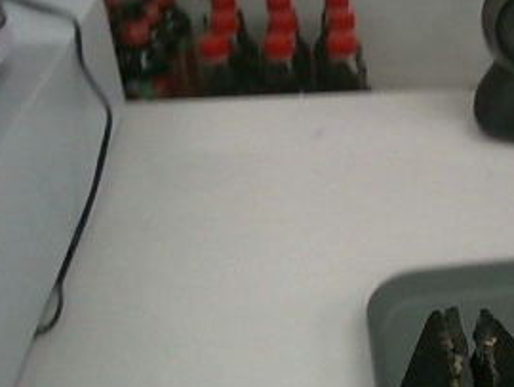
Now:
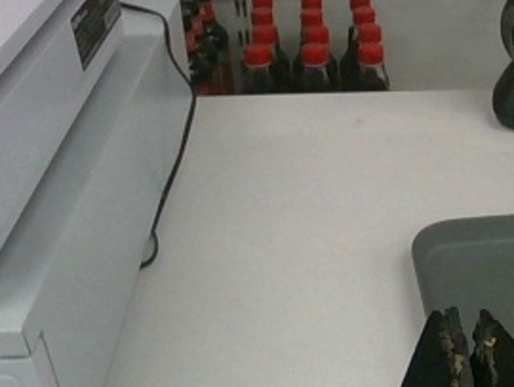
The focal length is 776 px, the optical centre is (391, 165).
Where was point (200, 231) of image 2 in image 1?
[118, 282]
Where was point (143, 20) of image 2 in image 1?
[45, 23]
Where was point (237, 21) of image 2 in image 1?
[200, 5]
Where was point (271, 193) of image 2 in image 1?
[208, 229]
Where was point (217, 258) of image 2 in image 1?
[135, 319]
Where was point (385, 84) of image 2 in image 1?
[358, 78]
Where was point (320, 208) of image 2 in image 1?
[265, 249]
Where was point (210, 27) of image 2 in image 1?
[169, 12]
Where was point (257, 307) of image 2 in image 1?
out of view
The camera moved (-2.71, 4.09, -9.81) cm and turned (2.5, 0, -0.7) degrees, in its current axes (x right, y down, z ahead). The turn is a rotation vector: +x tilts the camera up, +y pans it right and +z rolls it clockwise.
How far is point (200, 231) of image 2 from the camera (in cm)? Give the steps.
Same point in image 1: (118, 282)
Lens distortion: small
With the camera's turn undone = (118, 282) rotated by (-2.5, 0, 0.7) degrees = (114, 313)
Parallax in x = 114 - 200 = -86 px
Pixels from centre = 114 - 391 = -277 px
Depth = (focal length · move right - pixels from centre · move ahead) / parallax = (776 · (-2.71) - (-277) · (-9.81)) / (-86) = (-2102.96 - 2717.37) / (-86) = -4820.33 / (-86) = 56.1 cm
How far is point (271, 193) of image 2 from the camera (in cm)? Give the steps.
Same point in image 1: (208, 229)
Lens distortion: small
With the camera's turn undone = (208, 229) rotated by (-2.5, 0, 0.7) degrees = (206, 261)
Parallax in y = 261 - 193 = 68 px
Pixels from centre = 261 - 165 = 96 px
Depth = (focal length · move down - pixels from centre · move ahead) / parallax = (776 · 4.09 - 96 · (-9.81)) / 68 = (3173.84 - (-941.76)) / 68 = 4115.6 / 68 = 60.5 cm
